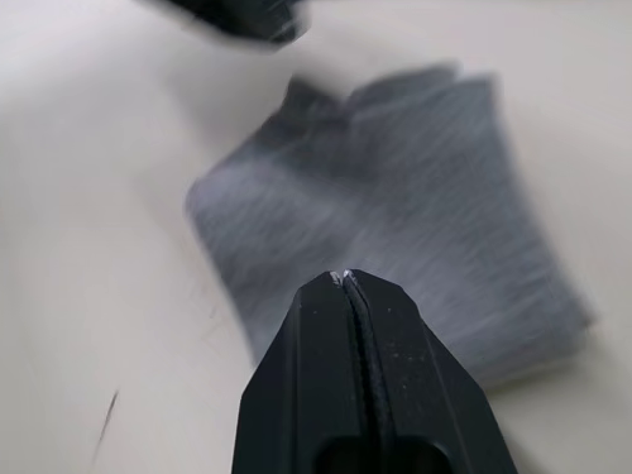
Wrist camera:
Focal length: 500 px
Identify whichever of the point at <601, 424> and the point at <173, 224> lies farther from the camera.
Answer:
Looks like the point at <173, 224>.
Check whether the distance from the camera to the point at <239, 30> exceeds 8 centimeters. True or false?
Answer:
true
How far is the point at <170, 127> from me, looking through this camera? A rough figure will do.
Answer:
That's 24 centimeters.
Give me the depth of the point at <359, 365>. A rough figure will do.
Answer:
It's 7 centimeters away.
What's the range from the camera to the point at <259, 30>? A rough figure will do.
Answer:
Roughly 12 centimeters from the viewpoint.
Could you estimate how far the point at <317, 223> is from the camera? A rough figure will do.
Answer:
16 centimeters, roughly.
